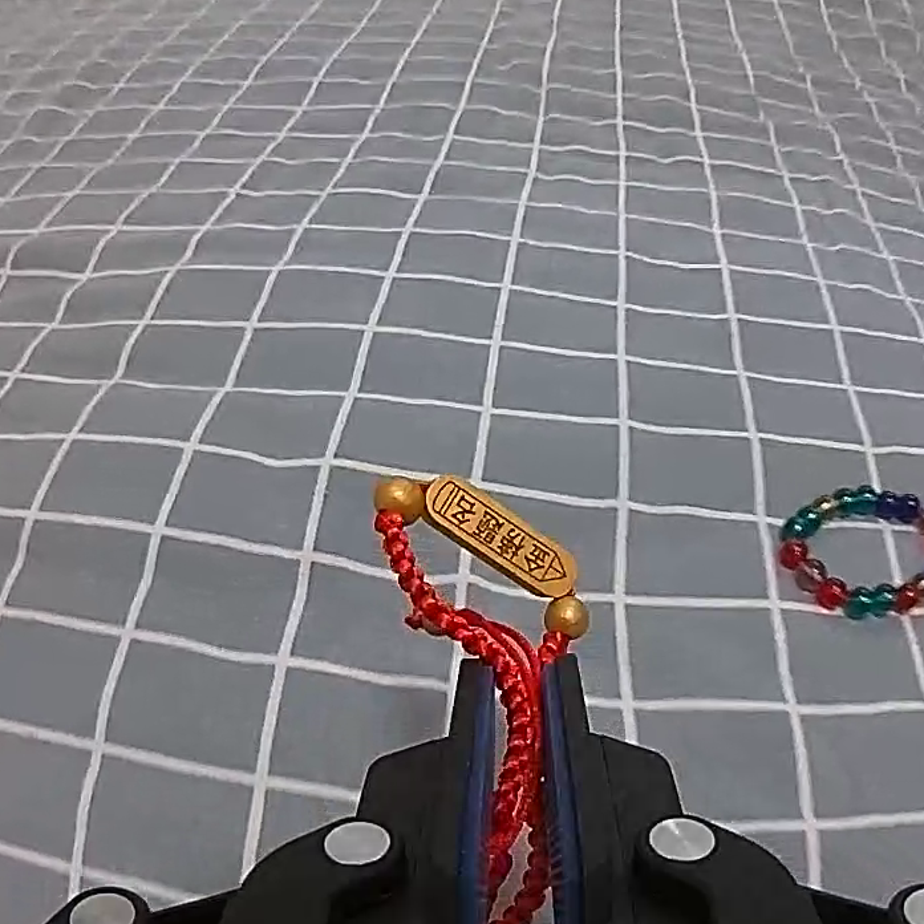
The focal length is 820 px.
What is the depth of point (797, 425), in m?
0.300
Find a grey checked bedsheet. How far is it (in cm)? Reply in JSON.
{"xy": [235, 195], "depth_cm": 37.8}
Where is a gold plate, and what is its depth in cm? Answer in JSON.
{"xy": [463, 513], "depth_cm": 13.1}
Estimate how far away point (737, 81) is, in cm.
51.3
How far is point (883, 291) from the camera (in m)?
0.371
